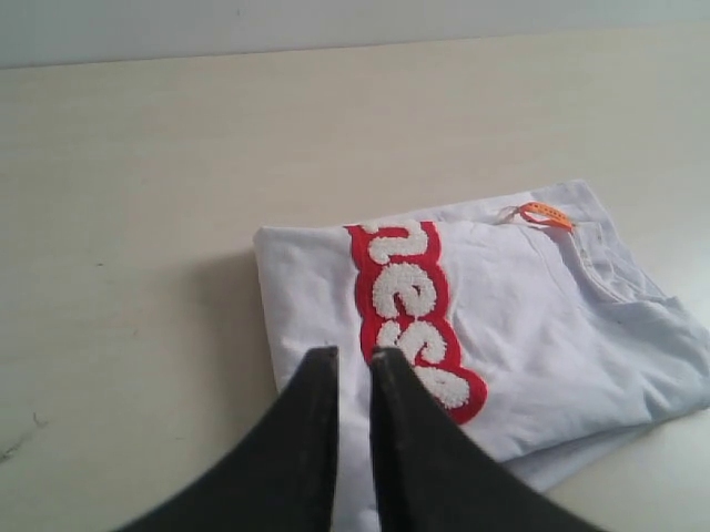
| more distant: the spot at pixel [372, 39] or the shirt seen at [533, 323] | spot at pixel [372, 39] |
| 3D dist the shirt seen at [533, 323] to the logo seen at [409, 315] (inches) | 3.6 |
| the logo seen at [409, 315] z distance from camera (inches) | 14.7 |
